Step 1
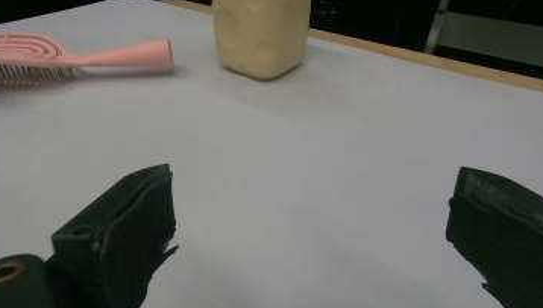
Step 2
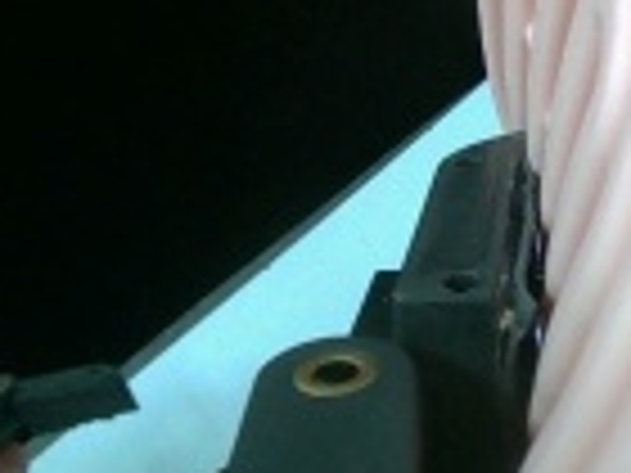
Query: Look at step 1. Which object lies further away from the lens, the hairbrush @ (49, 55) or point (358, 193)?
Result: hairbrush @ (49, 55)
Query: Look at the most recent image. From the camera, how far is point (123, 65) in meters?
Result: 1.137
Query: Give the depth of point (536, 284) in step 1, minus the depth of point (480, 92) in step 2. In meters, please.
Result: -0.531
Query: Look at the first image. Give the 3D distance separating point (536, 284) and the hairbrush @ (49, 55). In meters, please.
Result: 0.413
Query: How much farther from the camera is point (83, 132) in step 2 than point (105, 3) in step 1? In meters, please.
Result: 0.553
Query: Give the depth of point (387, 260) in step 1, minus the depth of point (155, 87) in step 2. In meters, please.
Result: -0.977
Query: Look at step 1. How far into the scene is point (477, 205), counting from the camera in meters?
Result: 0.077
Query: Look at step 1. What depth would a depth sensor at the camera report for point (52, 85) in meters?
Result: 0.341
